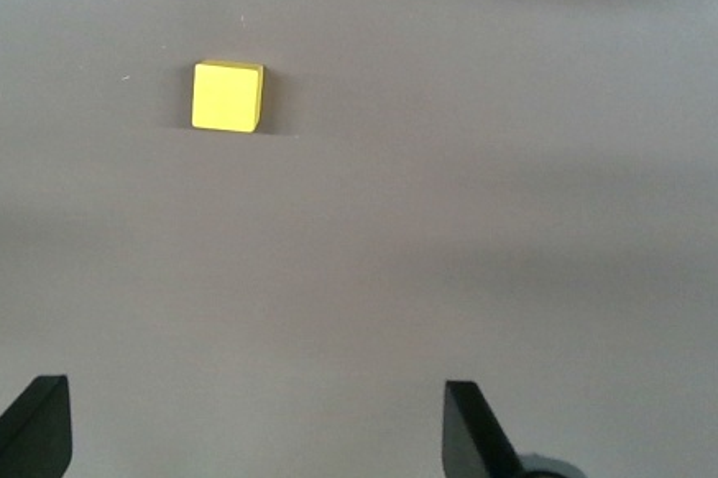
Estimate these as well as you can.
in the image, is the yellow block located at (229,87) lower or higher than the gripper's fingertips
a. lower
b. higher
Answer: b.
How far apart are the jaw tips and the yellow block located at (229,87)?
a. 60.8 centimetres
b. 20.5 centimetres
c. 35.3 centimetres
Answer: c.
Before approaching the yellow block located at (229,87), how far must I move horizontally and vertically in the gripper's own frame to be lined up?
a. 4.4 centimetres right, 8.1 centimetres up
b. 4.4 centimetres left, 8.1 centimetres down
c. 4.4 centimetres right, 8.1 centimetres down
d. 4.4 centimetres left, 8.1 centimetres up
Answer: d.
